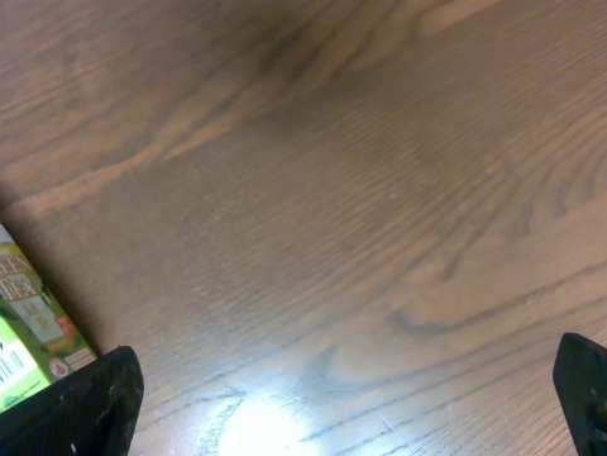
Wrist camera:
Query: Forward gap along the tool axis between gripper tips and the juice box at (12, 343)? Use centimetres. Tell me briefly.
Result: Roughly 11.2cm ahead of the tips.
Query: Do I correct left or right to get aligned with the juice box at (12, 343)? Tell me briefly.
Result: For the juice box at (12, 343), it's left.
